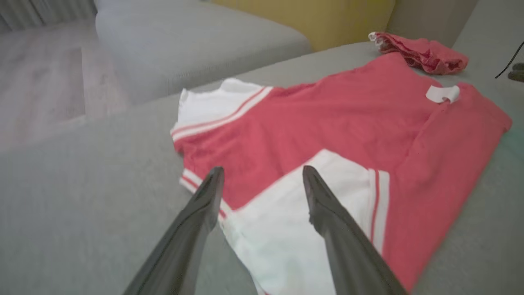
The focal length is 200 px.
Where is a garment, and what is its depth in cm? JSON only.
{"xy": [395, 135], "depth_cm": 23.8}
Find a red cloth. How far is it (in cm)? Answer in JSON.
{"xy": [426, 54], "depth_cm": 36.9}
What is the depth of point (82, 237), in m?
0.154
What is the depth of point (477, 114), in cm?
27.3
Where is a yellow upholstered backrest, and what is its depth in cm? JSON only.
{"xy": [335, 23], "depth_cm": 65.5}
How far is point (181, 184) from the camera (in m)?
0.189
